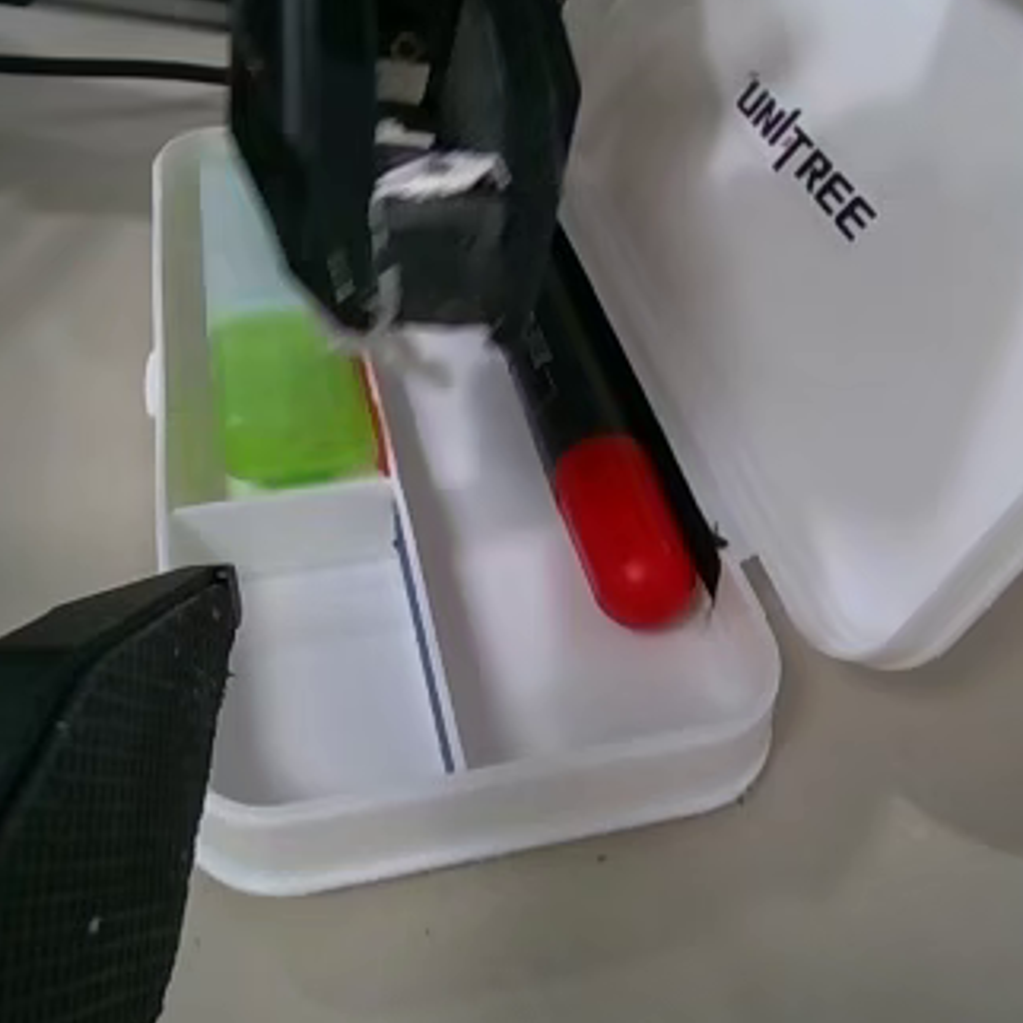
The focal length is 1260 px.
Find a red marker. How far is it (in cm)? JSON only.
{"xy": [621, 528], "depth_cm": 20.8}
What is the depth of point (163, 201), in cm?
26.9
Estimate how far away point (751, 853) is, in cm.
18.5
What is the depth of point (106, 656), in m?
0.075
